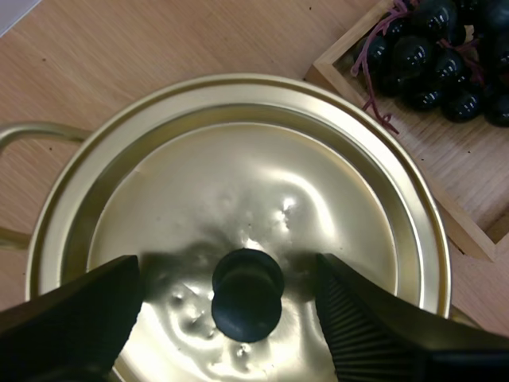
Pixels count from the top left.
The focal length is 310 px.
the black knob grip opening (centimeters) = 2
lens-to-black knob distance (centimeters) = 10
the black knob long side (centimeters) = 3
